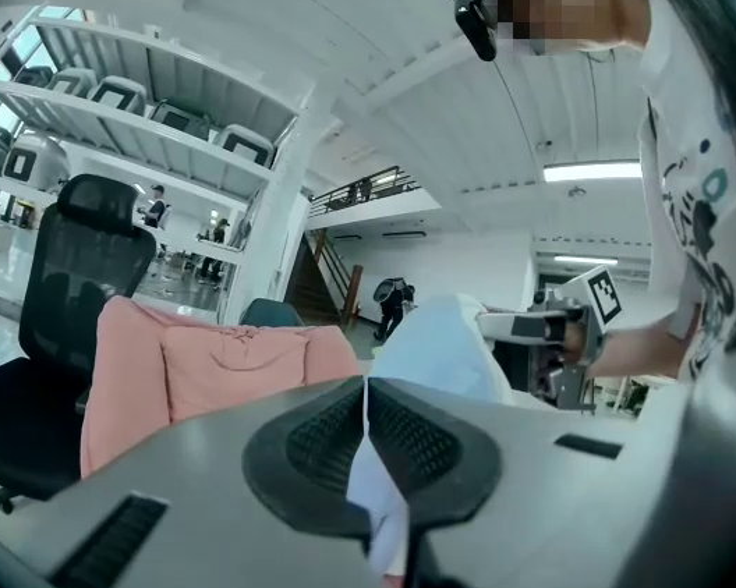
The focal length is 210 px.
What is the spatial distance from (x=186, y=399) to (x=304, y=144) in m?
1.70

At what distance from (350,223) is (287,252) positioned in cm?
208.9

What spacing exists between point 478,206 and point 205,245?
372.3cm

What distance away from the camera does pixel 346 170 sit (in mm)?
6865

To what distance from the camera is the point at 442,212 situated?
329.8 centimetres

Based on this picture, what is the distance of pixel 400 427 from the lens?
8.3 cm

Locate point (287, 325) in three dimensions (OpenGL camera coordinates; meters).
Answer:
(-0.501, -0.203, -1.266)

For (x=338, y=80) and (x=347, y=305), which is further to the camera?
(x=347, y=305)

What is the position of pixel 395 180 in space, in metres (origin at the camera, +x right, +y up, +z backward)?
(0.622, 2.533, -4.260)

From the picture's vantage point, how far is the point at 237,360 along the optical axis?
422 millimetres

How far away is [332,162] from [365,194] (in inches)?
114.68

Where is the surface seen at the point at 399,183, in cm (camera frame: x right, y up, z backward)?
(72.1, 248.6, -430.0)

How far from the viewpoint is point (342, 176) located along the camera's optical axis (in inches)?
272.67

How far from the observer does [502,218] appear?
3229 millimetres

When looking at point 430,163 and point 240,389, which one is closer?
point 240,389

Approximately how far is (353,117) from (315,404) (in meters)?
2.37

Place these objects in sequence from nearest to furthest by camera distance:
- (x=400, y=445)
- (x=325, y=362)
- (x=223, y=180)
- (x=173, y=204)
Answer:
(x=400, y=445), (x=325, y=362), (x=223, y=180), (x=173, y=204)

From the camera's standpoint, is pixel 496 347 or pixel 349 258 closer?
pixel 496 347

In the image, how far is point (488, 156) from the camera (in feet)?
6.53

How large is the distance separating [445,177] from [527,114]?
1.48 metres

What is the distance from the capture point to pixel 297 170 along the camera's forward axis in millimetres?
1343

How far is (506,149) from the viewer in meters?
1.77

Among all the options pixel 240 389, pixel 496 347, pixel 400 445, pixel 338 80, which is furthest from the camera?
pixel 338 80
